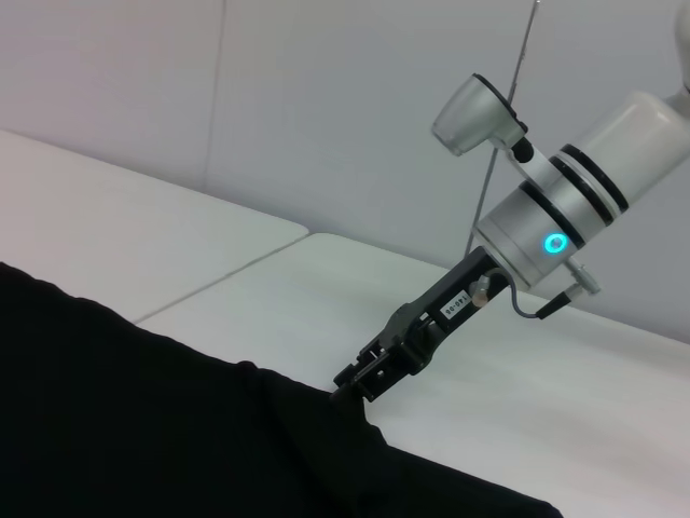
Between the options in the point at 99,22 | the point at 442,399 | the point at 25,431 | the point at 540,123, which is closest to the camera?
the point at 25,431

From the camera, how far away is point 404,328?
444 millimetres

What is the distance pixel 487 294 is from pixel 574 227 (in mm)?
67

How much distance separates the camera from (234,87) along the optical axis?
894 mm

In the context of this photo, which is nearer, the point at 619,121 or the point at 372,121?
the point at 619,121

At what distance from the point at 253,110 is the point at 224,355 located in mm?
464

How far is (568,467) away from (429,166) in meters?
0.45

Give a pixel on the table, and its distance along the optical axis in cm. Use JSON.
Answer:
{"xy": [322, 290], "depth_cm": 69.2}

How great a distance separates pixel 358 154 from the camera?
2.819ft

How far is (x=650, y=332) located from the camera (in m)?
0.77

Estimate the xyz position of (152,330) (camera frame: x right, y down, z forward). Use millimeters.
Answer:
(-151, 55, 540)

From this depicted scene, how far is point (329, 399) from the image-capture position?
0.47m

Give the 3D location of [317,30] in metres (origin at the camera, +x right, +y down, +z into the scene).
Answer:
(-0.026, -0.294, 0.835)

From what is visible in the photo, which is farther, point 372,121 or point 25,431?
point 372,121

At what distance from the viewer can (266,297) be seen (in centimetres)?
64.8

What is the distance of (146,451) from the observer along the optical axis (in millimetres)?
393

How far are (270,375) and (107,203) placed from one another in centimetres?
42.4

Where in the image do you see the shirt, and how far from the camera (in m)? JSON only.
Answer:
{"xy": [129, 431], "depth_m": 0.408}

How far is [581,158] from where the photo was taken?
1.333 ft
